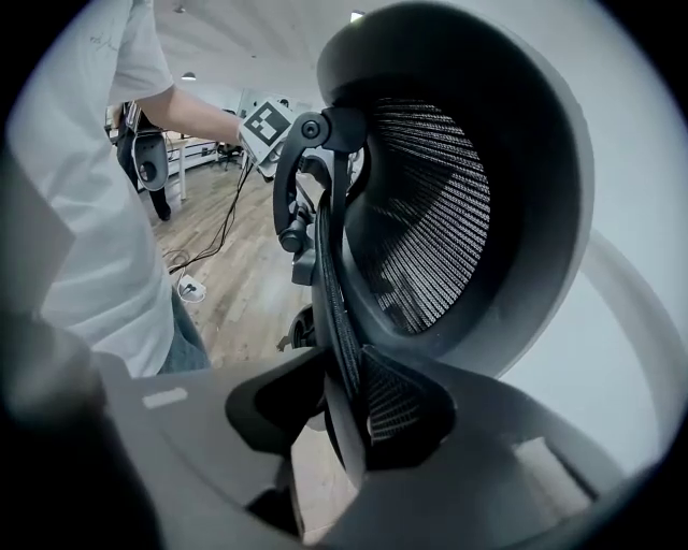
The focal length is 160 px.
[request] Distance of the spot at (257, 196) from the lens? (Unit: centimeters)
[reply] 229.5 cm
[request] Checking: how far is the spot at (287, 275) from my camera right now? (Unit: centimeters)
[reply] 144.4 cm
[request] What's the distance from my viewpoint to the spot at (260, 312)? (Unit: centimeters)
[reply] 109.5 cm
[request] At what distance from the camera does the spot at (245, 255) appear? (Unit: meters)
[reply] 1.403 m
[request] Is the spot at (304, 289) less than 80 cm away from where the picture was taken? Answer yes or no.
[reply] no
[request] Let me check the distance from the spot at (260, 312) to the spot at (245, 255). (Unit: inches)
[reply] 24.9 in
